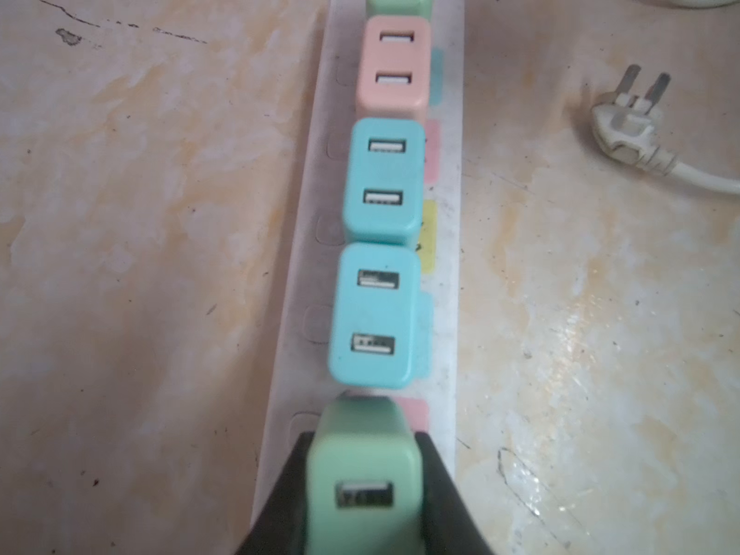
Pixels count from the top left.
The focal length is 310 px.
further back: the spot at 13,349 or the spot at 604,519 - the spot at 13,349
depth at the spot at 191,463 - 15.2 cm
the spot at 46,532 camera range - 14.7 cm
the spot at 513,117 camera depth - 19.2 cm
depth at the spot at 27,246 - 18.0 cm
